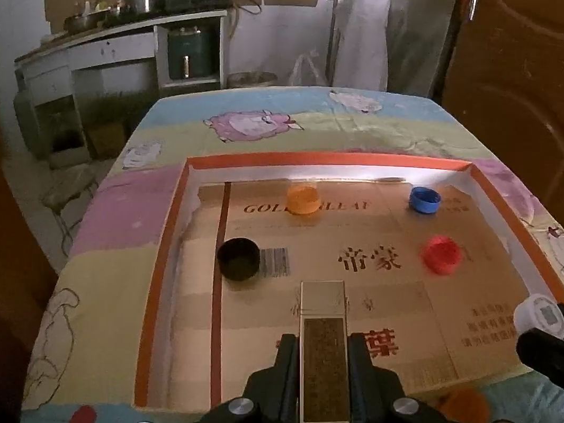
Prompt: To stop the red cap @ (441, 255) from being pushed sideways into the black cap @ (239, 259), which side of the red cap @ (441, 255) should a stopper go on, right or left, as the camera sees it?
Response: left

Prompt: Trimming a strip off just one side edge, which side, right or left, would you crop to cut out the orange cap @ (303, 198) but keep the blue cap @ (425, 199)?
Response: left

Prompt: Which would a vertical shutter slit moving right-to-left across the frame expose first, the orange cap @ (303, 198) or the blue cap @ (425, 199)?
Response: the blue cap

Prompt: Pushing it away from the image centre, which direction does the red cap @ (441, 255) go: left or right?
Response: right

